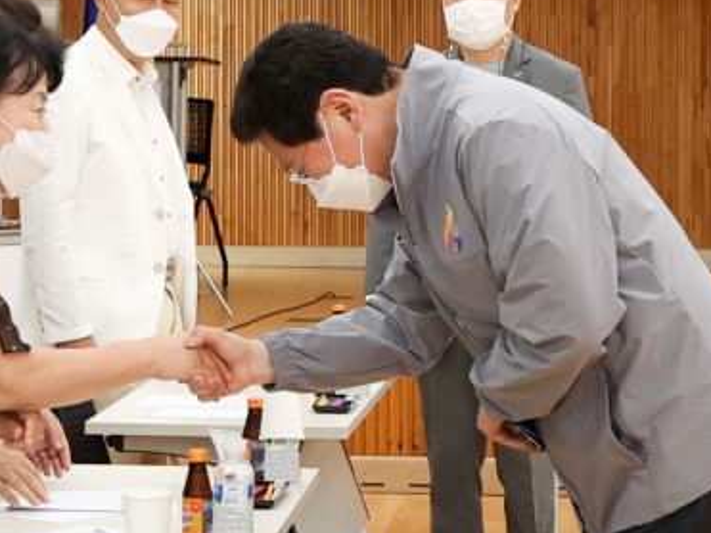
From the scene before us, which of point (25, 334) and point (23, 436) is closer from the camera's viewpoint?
point (23, 436)

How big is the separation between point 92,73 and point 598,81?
1014cm

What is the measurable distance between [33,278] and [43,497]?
1.47 meters

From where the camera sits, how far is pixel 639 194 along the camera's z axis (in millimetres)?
2775

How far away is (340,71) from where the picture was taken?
281 cm

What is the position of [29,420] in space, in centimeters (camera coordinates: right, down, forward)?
(-51, 24, 308)

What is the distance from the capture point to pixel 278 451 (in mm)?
3464

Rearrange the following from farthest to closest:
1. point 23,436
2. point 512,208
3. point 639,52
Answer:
point 639,52, point 23,436, point 512,208

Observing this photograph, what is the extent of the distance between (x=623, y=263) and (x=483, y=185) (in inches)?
9.0

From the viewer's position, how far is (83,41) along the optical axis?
4884mm

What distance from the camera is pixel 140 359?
3.12 m

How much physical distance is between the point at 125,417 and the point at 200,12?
1076cm

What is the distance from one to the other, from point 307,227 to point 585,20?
250 centimetres

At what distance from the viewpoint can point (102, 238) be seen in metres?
4.72

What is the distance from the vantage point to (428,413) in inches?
208

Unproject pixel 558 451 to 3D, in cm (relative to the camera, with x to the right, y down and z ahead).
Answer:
(28, 26, 279)

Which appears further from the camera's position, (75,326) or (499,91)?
(75,326)

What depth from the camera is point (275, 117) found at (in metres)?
2.83

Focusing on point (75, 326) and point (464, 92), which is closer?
point (464, 92)

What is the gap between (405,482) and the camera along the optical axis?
24.7 ft

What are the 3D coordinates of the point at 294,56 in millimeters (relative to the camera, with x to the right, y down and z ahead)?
(-86, -295, 2807)

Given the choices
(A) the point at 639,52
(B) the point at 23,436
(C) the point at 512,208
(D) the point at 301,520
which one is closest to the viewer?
(C) the point at 512,208

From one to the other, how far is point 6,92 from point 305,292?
9903mm
